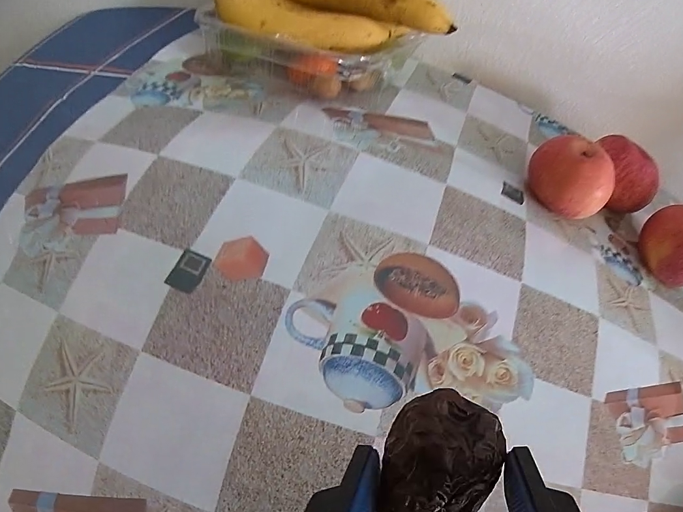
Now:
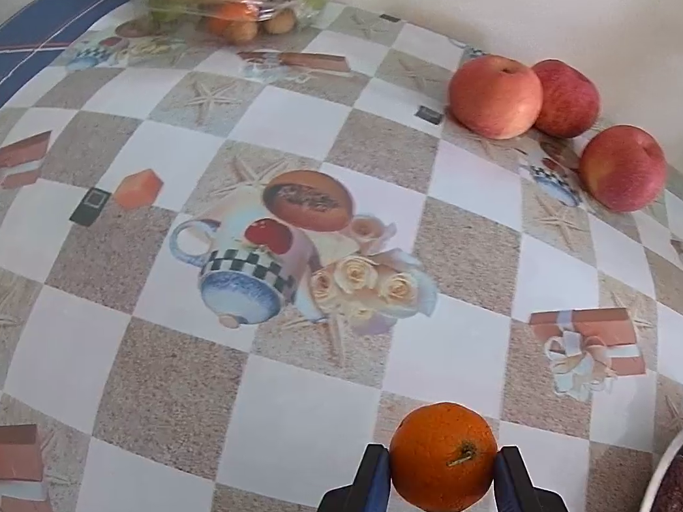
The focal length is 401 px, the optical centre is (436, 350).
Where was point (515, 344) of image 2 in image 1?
[594, 422]
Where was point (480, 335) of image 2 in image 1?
[567, 415]
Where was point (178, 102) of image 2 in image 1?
[270, 161]
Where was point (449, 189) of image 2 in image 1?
[538, 275]
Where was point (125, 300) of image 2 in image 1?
[241, 378]
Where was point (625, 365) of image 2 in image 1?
[677, 433]
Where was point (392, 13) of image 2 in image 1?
[463, 73]
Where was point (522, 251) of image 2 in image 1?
[600, 335]
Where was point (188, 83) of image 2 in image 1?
[278, 141]
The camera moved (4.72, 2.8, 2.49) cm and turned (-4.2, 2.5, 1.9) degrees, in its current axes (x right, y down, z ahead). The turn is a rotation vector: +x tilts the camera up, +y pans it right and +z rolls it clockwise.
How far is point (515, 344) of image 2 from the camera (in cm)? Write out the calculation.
Same point in image 1: (594, 422)
Lens distortion: too large to triangulate
Depth by eye ~ 22.1 cm
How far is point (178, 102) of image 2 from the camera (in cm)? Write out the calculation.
Same point in image 1: (270, 161)
Lens distortion: too large to triangulate
Depth by eye ~ 18.1 cm
